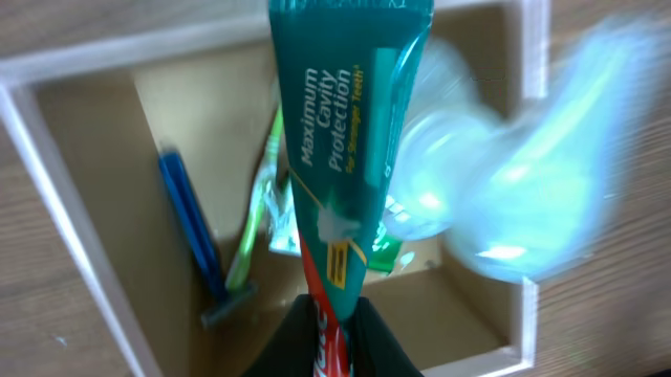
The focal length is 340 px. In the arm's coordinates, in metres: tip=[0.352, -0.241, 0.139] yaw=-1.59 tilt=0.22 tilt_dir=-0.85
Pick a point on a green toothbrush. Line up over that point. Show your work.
Green toothbrush: at (257, 209)
Going straight down, the gripper lands at: (333, 310)
Offset right in the picture ≈ -0.030 m
Offset up in the picture ≈ -0.023 m (as if seen from straight overhead; perspective puts the point's pixel above the landing spot)
Picture right, in the arm's axes = (cos(yaw), sin(yaw)) = (cos(-1.59), sin(-1.59)) = (-0.019, -1.000)
Picture up, in the arm's axes = (-sin(yaw), cos(yaw)) = (1.000, -0.019)
Move = offset right × picture right + offset up × picture up = -0.030 × (-0.019, -1.000) + (-0.023) × (1.000, -0.019) = (-0.022, 0.030) m
New position = tip + move = (0.352, -0.241) + (-0.022, 0.030) = (0.330, -0.211) m
Distance to move = √((-0.022)² + 0.030²) = 0.037 m
Lined up to begin with (within 0.02 m)? 0.037 ≥ 0.02, so no
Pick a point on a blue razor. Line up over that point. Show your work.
Blue razor: at (194, 241)
Going straight down, the gripper lands at: (333, 310)
Offset right in the picture ≈ -0.071 m
Offset up in the picture ≈ -0.042 m (as if seen from straight overhead; perspective puts the point's pixel above the landing spot)
Picture right, in the arm's axes = (cos(yaw), sin(yaw)) = (cos(-1.59), sin(-1.59)) = (-0.019, -1.000)
Picture up, in the arm's axes = (-sin(yaw), cos(yaw)) = (1.000, -0.019)
Move = offset right × picture right + offset up × picture up = -0.071 × (-0.019, -1.000) + (-0.042) × (1.000, -0.019) = (-0.041, 0.072) m
New position = tip + move = (0.352, -0.241) + (-0.041, 0.072) = (0.311, -0.169) m
Distance to move = √((-0.041)² + 0.072²) = 0.083 m
Lined up to begin with (within 0.02 m)? 0.083 ≥ 0.02, so no
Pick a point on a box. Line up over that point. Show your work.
Box: at (451, 304)
Going straight down, the gripper lands at: (333, 310)
Offset right in the picture ≈ 0.104 m
Offset up in the picture ≈ -0.089 m
Picture right, in the arm's axes = (cos(yaw), sin(yaw)) = (cos(-1.59), sin(-1.59)) = (-0.019, -1.000)
Picture up, in the arm's axes = (-sin(yaw), cos(yaw)) = (1.000, -0.019)
Move = offset right × picture right + offset up × picture up = 0.104 × (-0.019, -1.000) + (-0.089) × (1.000, -0.019) = (-0.091, -0.102) m
New position = tip + move = (0.352, -0.241) + (-0.091, -0.102) = (0.261, -0.343) m
Distance to move = √((-0.091)² + (-0.102)²) = 0.137 m
Lined up to begin with (within 0.02 m)? 0.137 ≥ 0.02, so no
